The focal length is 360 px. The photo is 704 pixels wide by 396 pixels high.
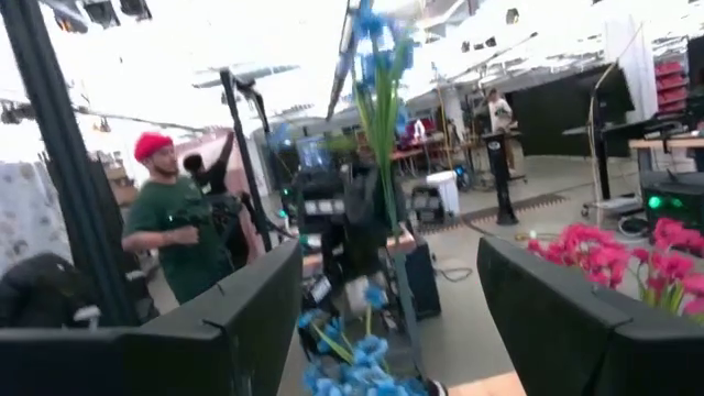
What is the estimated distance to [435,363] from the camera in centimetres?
207.9

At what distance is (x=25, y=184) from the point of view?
2.375 metres

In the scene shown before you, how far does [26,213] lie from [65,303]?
0.792m

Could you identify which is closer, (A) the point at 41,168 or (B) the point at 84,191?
(B) the point at 84,191

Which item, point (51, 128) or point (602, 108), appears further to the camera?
point (602, 108)

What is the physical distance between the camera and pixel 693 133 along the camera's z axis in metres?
2.731

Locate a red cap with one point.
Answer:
(153, 145)

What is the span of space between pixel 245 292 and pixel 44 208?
3220 millimetres

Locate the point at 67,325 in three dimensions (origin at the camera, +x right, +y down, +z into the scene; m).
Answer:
(-1.626, 0.745, 2.027)

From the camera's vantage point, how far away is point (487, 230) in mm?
3979

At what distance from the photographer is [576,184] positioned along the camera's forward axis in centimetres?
469.3

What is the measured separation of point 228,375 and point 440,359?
232.5 centimetres

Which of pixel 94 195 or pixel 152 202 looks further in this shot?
pixel 152 202

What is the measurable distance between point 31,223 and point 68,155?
263.8cm

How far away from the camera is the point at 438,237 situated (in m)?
4.272

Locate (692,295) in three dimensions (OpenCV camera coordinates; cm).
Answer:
(35.1, 10.3, 36.3)

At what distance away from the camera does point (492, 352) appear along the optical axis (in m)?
2.063

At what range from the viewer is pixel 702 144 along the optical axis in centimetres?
253.2
